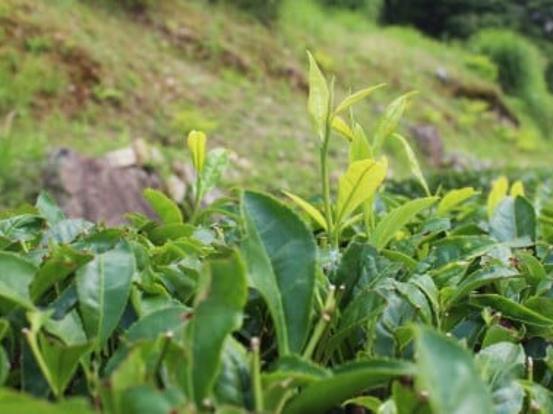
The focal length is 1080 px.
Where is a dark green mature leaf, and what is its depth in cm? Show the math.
Location: (281, 266)
Edges: (264, 195), (300, 351)
Size in the image = sqrt((300 - 264)^2 + (351 - 195)^2) = 160 px
Physical size: about 7.5 cm
Distance from the camera = focal length * physical size / size in the image = 1080 * 7.5 / 160 = 50.6 cm
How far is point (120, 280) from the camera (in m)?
0.51
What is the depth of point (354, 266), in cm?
52.7
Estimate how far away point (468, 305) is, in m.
0.54
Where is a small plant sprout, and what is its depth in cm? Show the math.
Location: (205, 167)
Edges: (193, 220), (204, 132)
Size in the image = sqrt((204 - 193)^2 + (220 - 132)^2) = 89 px
Physical size: about 4.9 cm
Distance from the camera = focal length * physical size / size in the image = 1080 * 4.9 / 89 = 59.5 cm
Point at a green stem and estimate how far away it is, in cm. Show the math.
Location: (326, 189)
Edges: (328, 120), (331, 249)
Size in the image = sqrt((331 - 328)^2 + (249 - 120)^2) = 129 px
Physical size: about 6.4 cm
Distance from the camera = focal length * physical size / size in the image = 1080 * 6.4 / 129 = 53.6 cm
